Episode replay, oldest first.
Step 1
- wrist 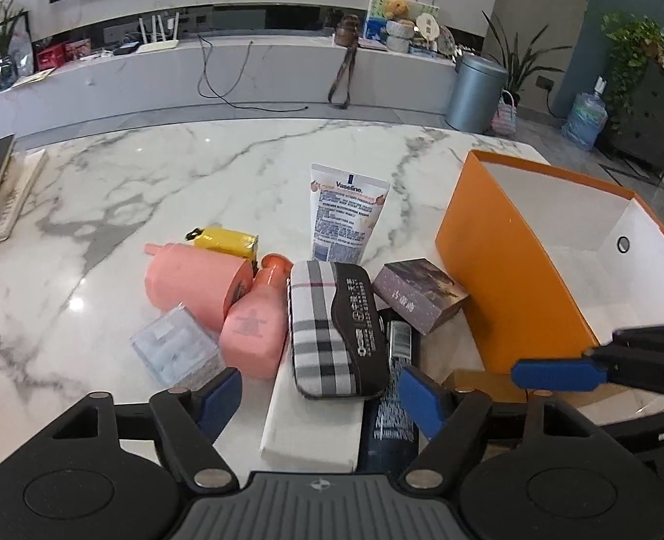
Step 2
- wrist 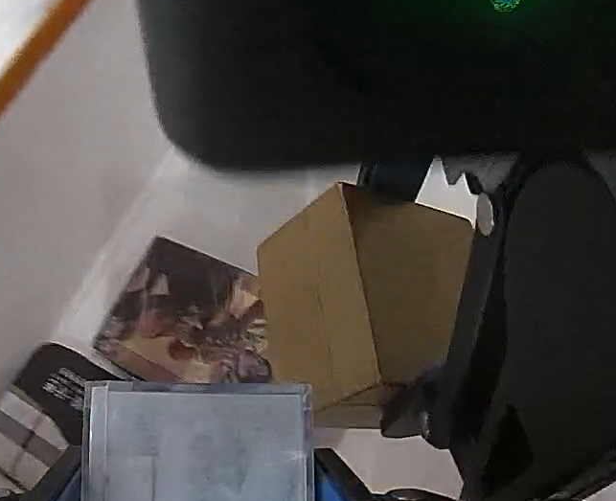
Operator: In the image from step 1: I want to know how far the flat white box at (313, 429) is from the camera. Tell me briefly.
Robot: Approximately 20.0 cm.
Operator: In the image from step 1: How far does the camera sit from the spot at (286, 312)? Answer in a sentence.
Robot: I'd estimate 24.7 cm.
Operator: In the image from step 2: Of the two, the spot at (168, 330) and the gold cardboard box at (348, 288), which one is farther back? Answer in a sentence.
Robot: The more distant is the spot at (168, 330).
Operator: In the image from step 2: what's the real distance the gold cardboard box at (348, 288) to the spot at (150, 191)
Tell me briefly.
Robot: Close to 16.8 cm.
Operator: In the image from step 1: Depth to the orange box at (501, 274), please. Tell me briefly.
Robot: 26.0 cm from the camera.
